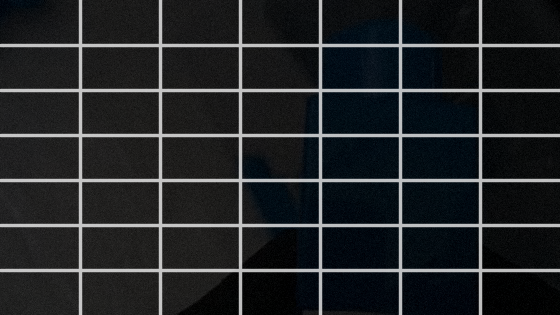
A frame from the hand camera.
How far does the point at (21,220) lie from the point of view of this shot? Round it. ~27 centimeters
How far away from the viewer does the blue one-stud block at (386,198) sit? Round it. ~7 centimeters
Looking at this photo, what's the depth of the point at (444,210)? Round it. ~7 centimeters
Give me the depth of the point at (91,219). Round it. ~28 centimeters
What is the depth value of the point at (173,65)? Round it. ~33 centimeters
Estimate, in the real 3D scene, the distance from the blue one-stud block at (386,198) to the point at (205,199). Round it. ~23 centimeters
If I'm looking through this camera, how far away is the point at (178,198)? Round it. ~29 centimeters
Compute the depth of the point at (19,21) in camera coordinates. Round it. ~31 centimeters
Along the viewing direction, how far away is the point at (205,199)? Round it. ~30 centimeters
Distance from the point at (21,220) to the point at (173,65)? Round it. ~14 centimeters
